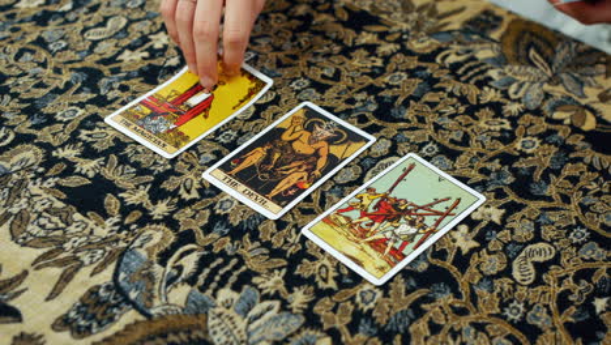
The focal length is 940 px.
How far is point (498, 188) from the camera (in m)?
0.70
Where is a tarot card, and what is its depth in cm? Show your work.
Location: (393, 217)
Opposite edges: (325, 250), (464, 184)
Apparent size = sqrt((464 - 325)**2 + (250 - 184)**2) = 154 px
True size ~ 11.0 cm
Depth = focal length * true size / apparent size = 940 * 11.0 / 154 = 67.1 cm
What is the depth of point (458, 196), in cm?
68.8
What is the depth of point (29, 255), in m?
0.65
